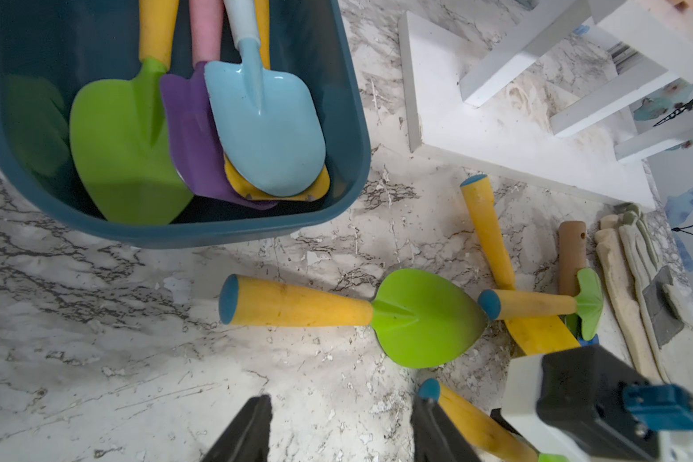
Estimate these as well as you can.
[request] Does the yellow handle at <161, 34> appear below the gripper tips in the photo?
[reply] no
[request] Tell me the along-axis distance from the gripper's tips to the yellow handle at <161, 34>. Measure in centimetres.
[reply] 16.2
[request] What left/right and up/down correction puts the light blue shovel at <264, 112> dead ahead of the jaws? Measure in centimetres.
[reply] left: 5.1, up: 7.2
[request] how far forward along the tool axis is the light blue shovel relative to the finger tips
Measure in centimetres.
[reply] 15.2
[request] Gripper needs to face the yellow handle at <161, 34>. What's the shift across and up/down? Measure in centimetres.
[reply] left: 11.4, up: 11.4
